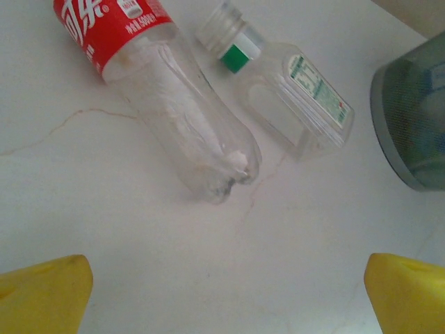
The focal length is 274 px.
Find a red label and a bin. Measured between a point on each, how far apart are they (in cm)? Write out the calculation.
Red label: pixel (119, 26), depth ≈ 15.7 cm
Bin: pixel (413, 118), depth ≈ 34.0 cm
Offset across the image ≈ 30.0 cm
Depth offset = 34.0 − 15.7 = 18.3 cm
Distance = √(offset across the image² + depth offset²) = √(30.0² + 18.3²) = 35.1 cm
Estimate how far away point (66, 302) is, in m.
0.081
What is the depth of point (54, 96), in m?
0.184
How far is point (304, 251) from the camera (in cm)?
27.0
